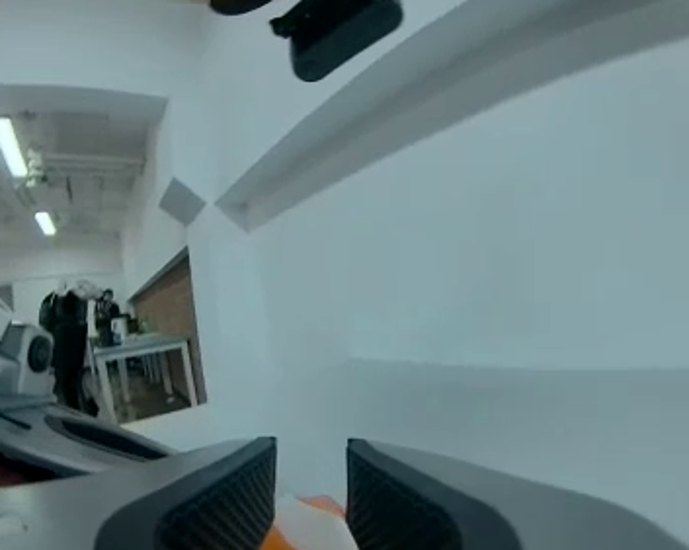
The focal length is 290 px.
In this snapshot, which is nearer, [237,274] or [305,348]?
[305,348]

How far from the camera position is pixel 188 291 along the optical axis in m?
2.19

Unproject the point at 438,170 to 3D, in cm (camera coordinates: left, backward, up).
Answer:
(-24.1, -72.7, 26.8)

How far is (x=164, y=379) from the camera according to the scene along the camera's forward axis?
2901 millimetres

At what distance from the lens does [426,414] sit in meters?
0.46

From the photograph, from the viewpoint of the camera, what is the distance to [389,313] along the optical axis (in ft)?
2.81

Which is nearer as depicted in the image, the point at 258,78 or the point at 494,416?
the point at 494,416

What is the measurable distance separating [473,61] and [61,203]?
479.2 cm

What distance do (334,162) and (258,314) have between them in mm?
794

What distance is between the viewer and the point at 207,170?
1.30 meters

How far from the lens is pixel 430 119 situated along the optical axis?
726 mm

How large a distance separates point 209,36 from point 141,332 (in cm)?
344.1

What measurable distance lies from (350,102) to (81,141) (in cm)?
356.4

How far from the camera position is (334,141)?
965 mm

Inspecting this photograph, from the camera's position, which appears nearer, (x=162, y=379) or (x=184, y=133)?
(x=184, y=133)

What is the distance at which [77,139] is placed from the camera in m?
2.38

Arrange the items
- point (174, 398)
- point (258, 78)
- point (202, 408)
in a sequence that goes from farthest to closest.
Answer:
point (174, 398), point (258, 78), point (202, 408)

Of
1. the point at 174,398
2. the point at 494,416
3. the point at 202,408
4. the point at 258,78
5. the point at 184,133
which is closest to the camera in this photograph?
the point at 494,416

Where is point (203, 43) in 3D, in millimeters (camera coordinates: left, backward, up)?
(784, -1373, 1386)

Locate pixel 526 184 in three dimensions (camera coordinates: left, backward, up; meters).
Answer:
(-0.391, -0.579, 0.197)

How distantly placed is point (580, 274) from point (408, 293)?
0.42 m

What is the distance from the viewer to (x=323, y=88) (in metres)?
0.76

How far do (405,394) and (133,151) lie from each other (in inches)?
150.26
